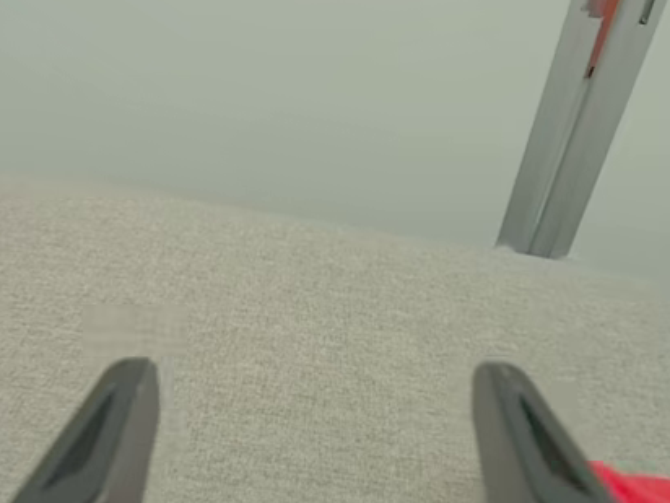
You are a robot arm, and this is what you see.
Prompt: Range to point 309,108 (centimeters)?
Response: Around 76.1 centimeters

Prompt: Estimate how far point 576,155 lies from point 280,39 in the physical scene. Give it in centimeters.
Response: Around 29.6 centimeters

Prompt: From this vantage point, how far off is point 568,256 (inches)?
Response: Around 32.4 inches

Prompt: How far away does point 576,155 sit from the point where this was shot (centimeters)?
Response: Around 77.6 centimeters

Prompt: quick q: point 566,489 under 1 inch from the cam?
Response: No

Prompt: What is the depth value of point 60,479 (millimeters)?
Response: Around 80 millimeters

